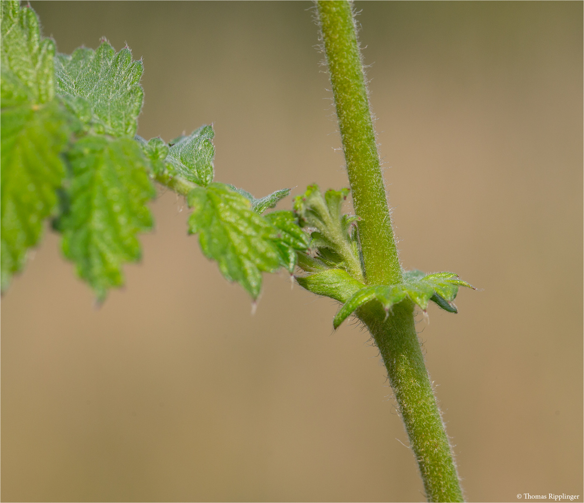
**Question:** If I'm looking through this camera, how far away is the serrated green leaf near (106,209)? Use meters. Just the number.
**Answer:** 0.071

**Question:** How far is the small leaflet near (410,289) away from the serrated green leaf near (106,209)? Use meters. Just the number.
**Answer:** 0.033

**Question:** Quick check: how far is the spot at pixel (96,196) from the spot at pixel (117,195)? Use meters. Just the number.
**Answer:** 0.002

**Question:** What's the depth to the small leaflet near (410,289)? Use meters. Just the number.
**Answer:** 0.086

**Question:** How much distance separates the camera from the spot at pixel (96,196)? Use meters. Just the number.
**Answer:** 0.071

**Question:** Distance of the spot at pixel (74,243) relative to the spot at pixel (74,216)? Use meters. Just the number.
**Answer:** 0.003

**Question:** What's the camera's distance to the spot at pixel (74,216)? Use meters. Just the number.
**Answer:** 0.070

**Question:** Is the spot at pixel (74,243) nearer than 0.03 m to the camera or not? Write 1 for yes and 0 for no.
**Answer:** 0

